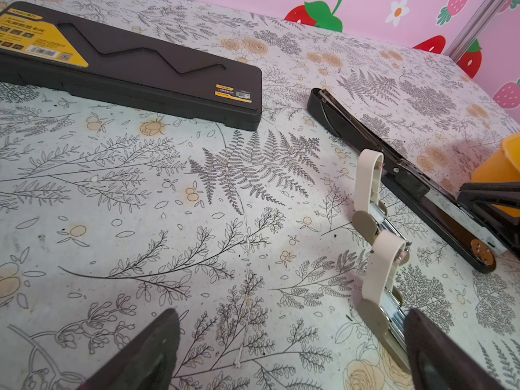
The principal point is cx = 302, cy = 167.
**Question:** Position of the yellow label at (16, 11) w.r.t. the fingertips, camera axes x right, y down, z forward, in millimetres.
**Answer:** -262, -202, 139

